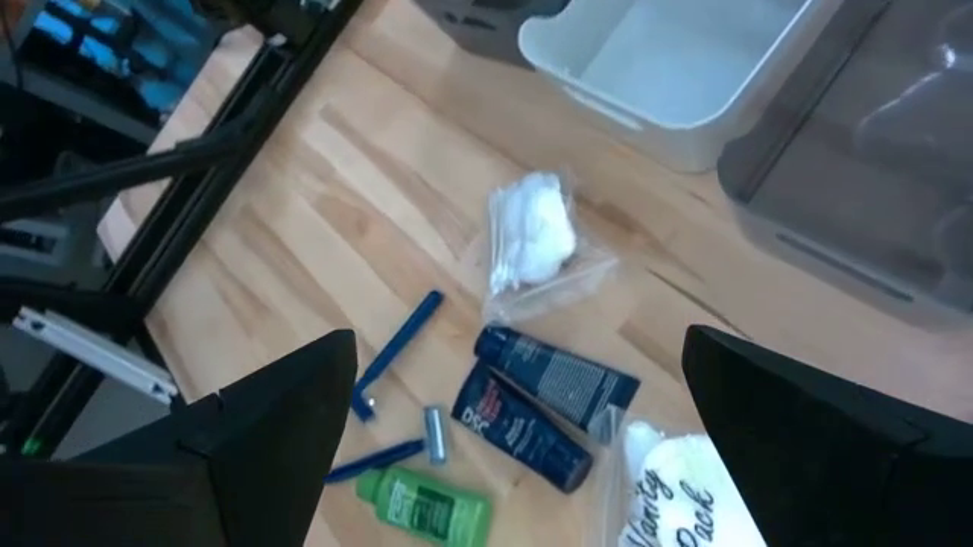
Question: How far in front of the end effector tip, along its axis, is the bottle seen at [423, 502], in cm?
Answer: 15.2

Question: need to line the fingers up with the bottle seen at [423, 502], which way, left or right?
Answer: left

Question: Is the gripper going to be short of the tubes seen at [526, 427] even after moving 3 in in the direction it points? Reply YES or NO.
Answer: YES

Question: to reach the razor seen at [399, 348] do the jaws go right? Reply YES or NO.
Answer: NO

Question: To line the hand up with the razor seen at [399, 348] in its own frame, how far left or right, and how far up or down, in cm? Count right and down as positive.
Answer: -7.6, 13.2

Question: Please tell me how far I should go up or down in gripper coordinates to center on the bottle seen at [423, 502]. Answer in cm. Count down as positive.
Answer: 19.8

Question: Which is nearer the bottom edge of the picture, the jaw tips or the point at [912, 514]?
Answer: the point at [912, 514]

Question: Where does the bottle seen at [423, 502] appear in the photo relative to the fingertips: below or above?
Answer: below

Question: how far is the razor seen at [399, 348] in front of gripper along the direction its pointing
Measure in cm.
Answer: 23.7

